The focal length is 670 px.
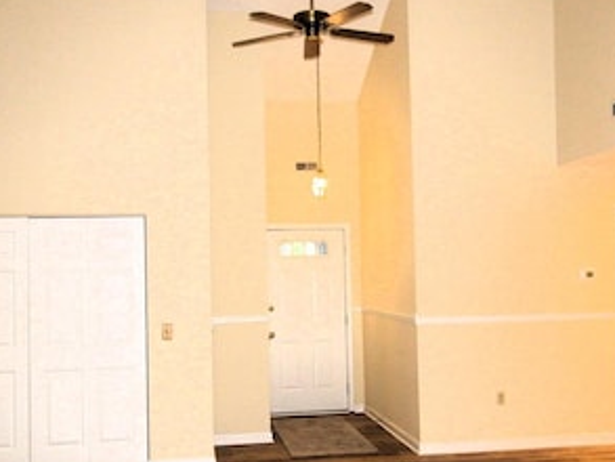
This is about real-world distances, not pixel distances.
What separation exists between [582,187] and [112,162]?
4.13m

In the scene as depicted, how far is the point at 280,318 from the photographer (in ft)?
25.6

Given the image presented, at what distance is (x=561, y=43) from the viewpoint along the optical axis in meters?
6.08

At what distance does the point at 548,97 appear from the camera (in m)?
6.17

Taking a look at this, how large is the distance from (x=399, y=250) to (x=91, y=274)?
283cm

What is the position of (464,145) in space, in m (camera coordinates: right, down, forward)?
(1.39, -0.75, 6.03)

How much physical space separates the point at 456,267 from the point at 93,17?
3693 millimetres

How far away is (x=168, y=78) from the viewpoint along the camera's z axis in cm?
557

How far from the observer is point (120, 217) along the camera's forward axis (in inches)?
214

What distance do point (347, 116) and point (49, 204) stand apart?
3.88 metres

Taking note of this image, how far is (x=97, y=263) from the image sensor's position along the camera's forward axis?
5.39 m

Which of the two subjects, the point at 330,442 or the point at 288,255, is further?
the point at 288,255

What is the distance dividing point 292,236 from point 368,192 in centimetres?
103

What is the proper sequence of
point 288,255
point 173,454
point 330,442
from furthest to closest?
point 288,255
point 330,442
point 173,454

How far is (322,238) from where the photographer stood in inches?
312

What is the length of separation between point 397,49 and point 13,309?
4.10 m

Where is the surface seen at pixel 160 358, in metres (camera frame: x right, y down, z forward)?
(-1.19, 1.03, 5.38)

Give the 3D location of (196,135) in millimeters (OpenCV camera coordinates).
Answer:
(-919, -780, 5565)

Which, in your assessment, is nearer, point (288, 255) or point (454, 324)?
point (454, 324)

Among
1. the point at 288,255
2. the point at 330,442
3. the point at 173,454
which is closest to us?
the point at 173,454

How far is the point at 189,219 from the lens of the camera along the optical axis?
18.1ft

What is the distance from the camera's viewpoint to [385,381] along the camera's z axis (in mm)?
6992
